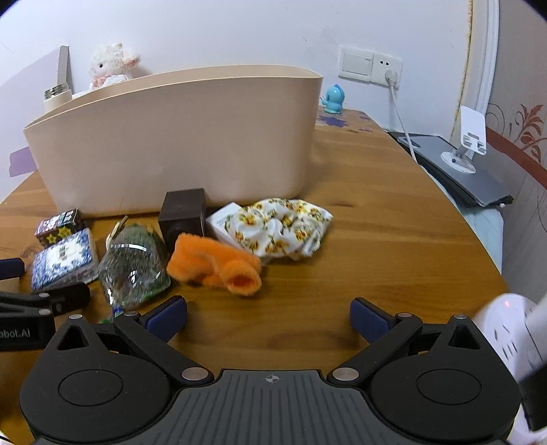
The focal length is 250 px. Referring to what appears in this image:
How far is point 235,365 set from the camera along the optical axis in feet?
0.415

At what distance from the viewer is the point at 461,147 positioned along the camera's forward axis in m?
0.449

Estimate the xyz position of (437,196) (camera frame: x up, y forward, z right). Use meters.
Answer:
(0.055, 0.270, 0.209)

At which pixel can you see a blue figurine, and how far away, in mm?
(333,99), 505 mm

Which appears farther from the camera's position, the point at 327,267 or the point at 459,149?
the point at 459,149

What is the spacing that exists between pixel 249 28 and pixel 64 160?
541mm

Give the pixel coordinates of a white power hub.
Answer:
(506, 328)

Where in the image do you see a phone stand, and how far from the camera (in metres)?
(468, 143), 0.382 metres

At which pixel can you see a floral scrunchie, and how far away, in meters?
[283, 229], 0.161 meters

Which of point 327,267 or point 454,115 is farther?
point 454,115

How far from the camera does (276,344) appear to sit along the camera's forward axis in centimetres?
13.7

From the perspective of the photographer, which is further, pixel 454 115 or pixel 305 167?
pixel 454 115

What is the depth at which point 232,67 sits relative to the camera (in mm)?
290

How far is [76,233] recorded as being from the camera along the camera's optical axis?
17.0 cm

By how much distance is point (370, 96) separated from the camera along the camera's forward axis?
1.835 ft

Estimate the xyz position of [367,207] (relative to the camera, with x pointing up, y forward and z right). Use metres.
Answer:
(0.033, 0.242, 0.096)

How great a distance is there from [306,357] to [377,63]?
0.675m

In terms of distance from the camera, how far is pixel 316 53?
0.494 m

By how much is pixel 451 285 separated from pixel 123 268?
24.3 cm

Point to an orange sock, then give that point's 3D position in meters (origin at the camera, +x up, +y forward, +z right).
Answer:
[218,267], at (-0.016, 0.148, -0.031)

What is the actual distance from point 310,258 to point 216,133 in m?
0.115

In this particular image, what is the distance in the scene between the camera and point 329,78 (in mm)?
538
